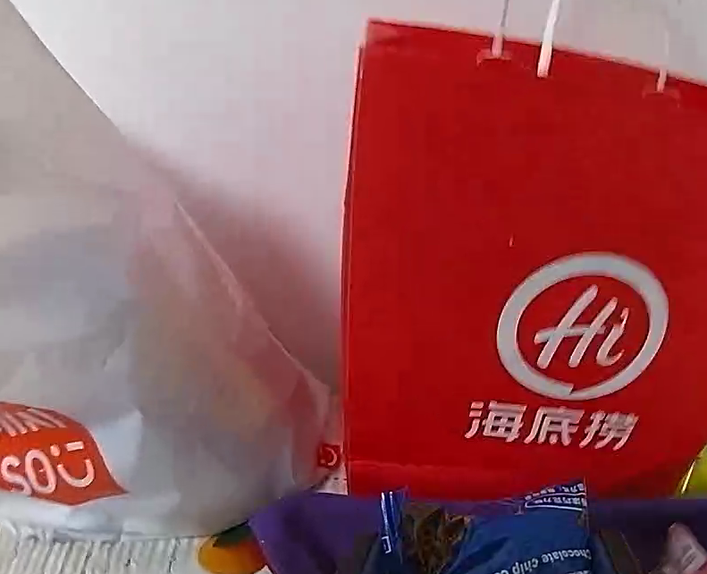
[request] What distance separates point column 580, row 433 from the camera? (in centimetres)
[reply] 27.3cm
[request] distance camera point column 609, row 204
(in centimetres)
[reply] 20.2cm
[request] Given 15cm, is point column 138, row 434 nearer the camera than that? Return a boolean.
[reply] false
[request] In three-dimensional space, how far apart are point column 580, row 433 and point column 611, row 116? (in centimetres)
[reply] 17.5cm
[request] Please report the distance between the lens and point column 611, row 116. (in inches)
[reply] 7.1in
